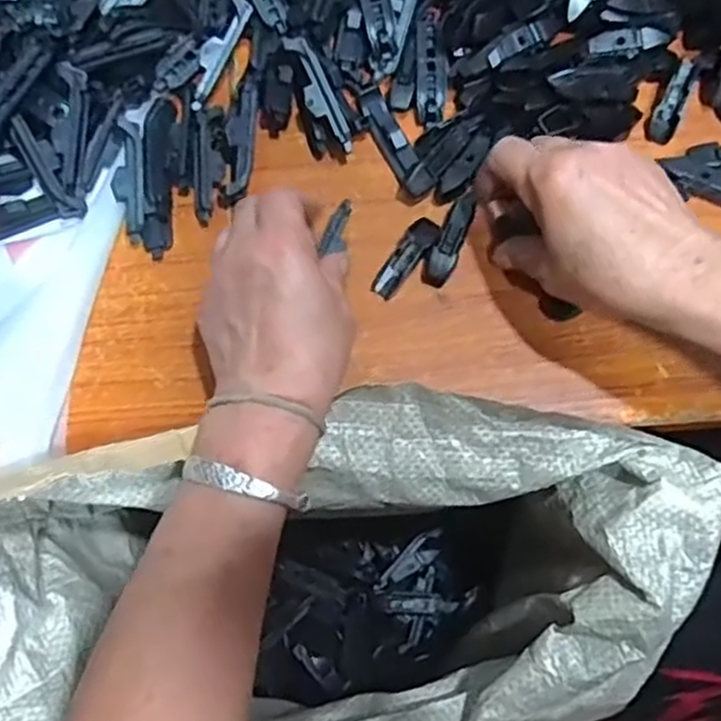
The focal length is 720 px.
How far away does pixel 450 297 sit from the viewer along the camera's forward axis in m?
0.430

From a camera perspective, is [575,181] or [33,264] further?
[33,264]

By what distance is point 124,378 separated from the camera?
1.394 feet

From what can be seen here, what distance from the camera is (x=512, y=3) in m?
0.437

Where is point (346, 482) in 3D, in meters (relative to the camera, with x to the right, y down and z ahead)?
(-0.008, 0.071, 0.416)

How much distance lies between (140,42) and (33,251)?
0.144 metres

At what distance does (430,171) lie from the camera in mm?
431

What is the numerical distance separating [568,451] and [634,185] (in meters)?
0.144

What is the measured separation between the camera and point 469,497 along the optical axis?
0.417 m

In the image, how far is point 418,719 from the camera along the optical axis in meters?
0.428

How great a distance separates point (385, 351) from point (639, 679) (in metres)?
0.228

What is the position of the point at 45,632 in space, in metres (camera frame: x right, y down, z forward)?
(-0.187, 0.162, 0.428)

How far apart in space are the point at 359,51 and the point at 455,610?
1.485 ft

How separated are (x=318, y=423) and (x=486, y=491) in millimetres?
122

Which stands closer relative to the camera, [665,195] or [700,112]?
[665,195]

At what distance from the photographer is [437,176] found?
43.2cm

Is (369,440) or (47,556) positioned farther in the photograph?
(47,556)

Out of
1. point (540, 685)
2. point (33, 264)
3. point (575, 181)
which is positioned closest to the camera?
point (575, 181)

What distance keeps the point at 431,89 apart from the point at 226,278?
19.6cm

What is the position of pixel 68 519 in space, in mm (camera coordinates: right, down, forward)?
(-210, 114, 519)

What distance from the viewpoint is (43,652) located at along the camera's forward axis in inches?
16.62

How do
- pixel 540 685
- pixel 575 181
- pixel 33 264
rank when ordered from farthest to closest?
pixel 33 264 > pixel 540 685 > pixel 575 181

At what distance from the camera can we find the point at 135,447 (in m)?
0.384
